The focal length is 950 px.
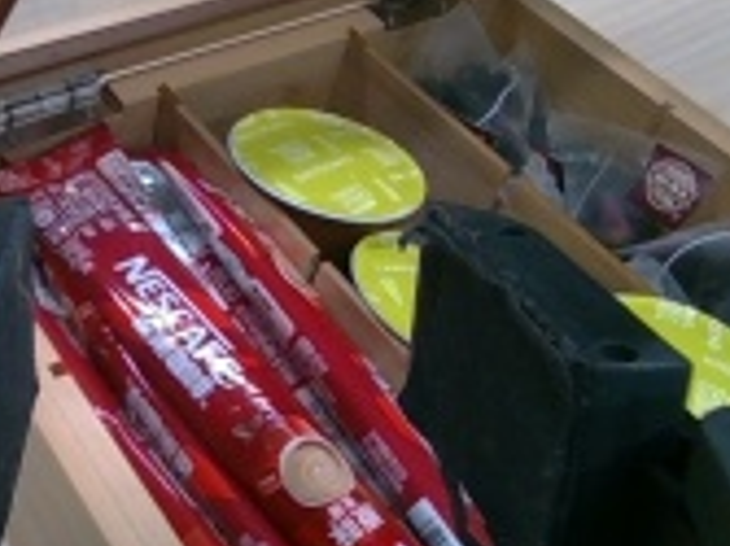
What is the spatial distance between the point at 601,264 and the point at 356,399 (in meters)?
0.084

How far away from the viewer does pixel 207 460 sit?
190 mm

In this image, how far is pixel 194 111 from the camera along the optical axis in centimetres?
26.6

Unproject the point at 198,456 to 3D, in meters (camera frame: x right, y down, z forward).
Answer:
(-0.034, 0.037, 0.191)

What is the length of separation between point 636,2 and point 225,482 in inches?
15.59

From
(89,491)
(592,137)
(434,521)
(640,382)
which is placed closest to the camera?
(640,382)

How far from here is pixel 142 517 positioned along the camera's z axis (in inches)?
6.82

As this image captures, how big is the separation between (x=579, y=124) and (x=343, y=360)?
149mm

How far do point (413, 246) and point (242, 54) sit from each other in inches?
3.05

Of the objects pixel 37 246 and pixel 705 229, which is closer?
pixel 37 246

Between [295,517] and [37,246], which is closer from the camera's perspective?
[295,517]

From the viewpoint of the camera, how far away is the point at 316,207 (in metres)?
0.235

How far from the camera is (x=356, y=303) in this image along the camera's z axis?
0.731 ft

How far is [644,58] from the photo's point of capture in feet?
1.551

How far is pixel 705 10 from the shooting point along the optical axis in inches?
20.26

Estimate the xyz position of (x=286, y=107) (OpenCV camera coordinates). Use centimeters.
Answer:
(-2.5, -5.1, 29.3)

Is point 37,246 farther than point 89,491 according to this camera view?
Yes

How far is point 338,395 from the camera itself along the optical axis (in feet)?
0.681

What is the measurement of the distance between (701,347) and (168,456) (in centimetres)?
12.3

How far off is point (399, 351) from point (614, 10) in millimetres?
332

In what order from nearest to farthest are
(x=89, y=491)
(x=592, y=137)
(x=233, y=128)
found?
(x=89, y=491), (x=233, y=128), (x=592, y=137)

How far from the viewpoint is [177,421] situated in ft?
0.638

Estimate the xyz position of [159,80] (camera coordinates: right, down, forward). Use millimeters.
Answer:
(-57, -53, 256)
